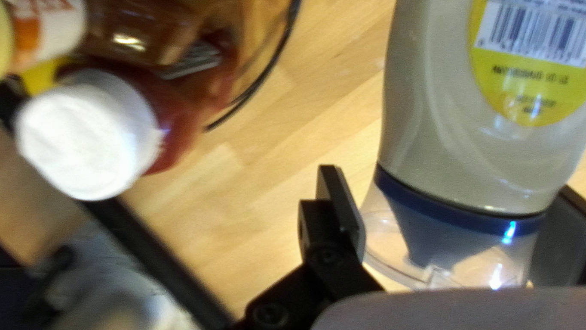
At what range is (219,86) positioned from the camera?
0.864ft

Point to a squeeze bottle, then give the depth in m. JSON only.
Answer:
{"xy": [497, 91], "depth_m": 0.118}

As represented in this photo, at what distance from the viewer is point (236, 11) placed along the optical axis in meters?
0.28

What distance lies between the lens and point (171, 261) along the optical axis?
0.42m

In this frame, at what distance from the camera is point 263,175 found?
14.64 inches

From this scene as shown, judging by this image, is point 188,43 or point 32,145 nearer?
point 32,145

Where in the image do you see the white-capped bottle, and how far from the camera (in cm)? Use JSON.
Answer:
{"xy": [90, 135], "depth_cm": 17.4}

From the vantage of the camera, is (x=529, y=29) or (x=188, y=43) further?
(x=188, y=43)

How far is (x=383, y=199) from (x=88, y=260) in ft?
1.23

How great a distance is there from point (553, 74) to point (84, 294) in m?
0.40

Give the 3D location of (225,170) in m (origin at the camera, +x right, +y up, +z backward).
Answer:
(-0.057, -0.004, -0.374)

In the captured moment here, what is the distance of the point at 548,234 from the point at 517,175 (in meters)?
0.03

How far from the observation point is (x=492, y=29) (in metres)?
0.11

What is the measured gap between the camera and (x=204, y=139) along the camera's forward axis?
14.34 inches

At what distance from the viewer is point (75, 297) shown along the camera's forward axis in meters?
0.39

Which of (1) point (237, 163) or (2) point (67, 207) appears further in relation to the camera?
(2) point (67, 207)

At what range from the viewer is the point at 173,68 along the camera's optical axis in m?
0.22

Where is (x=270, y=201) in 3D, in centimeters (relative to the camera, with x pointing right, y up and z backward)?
(-1.9, -3.1, -38.1)

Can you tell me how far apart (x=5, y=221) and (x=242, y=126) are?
0.28m
